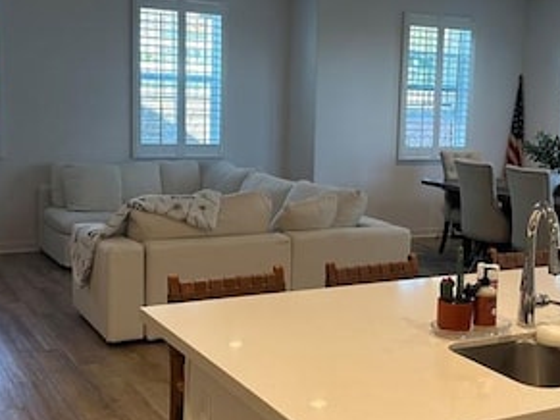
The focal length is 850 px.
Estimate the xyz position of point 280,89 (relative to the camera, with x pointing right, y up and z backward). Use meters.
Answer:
(0.01, 1.28, -9.04)

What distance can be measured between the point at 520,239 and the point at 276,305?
4.40m

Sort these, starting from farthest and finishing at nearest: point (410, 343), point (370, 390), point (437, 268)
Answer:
point (437, 268)
point (410, 343)
point (370, 390)

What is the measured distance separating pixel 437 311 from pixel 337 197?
3.60 meters

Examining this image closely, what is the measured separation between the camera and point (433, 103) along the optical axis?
9184 millimetres

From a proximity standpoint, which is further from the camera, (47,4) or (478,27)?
(478,27)

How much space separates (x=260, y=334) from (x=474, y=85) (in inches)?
300

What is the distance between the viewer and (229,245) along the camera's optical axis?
5.42 meters

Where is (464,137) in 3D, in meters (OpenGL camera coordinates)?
(2.09, 0.81, -9.46)

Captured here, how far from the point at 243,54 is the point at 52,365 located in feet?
15.3

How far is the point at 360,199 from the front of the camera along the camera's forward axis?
6055 mm

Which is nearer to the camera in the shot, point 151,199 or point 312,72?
point 151,199

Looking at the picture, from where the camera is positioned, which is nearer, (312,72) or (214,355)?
(214,355)

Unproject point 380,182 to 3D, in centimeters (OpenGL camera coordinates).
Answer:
(107, 30, -903)

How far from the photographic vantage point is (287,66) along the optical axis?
9.03 metres

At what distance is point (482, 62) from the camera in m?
9.36

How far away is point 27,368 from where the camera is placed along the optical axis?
483 cm

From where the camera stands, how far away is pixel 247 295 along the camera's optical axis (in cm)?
293

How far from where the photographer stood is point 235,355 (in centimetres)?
212

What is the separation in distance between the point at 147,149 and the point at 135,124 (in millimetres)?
272

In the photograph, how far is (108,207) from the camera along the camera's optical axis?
302 inches

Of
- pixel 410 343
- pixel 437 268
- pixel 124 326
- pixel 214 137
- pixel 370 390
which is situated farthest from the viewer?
pixel 214 137

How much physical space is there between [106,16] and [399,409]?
695 cm
